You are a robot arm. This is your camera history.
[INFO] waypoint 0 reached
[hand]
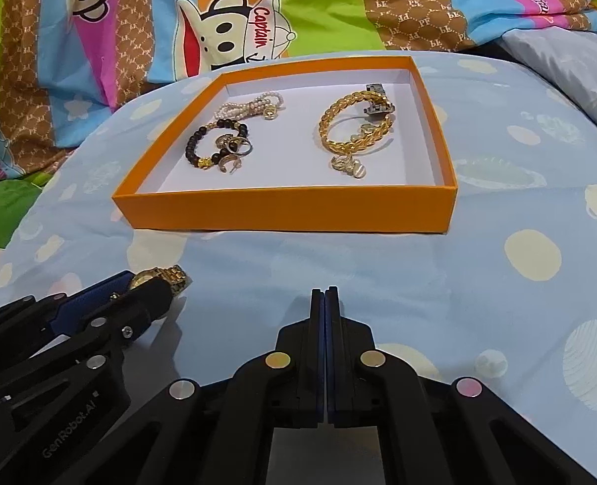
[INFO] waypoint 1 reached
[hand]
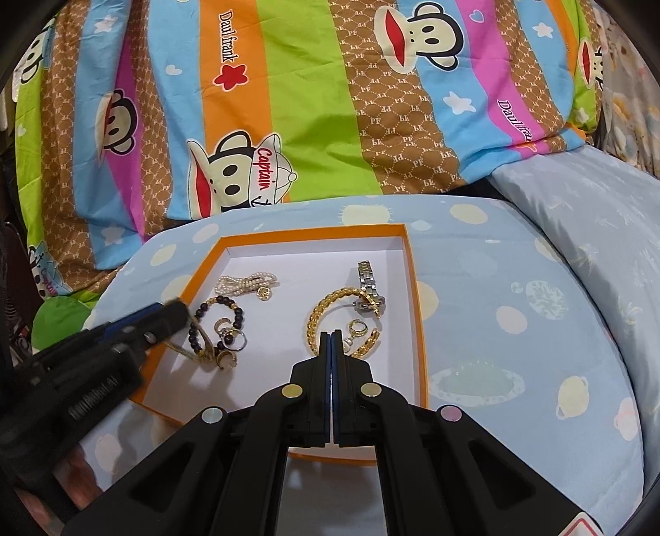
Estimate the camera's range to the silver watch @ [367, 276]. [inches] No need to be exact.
8 inches.

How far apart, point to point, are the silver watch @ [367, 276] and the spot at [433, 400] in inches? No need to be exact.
4 inches.

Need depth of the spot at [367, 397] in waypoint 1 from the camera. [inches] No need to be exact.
3 inches.

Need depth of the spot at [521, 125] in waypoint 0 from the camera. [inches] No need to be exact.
8 inches.

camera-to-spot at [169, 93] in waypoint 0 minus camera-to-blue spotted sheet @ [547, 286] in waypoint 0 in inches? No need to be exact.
11 inches.

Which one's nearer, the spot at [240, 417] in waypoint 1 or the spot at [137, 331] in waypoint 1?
The spot at [240, 417] in waypoint 1.

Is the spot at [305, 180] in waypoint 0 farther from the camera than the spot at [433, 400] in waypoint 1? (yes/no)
Yes.

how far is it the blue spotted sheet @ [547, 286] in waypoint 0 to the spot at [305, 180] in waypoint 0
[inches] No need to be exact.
6 inches.

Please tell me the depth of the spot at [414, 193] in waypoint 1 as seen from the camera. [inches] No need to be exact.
15 inches.

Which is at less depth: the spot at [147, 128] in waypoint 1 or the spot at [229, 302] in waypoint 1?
The spot at [229, 302] in waypoint 1.

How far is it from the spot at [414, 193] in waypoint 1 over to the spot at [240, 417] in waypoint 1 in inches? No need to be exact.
16 inches.

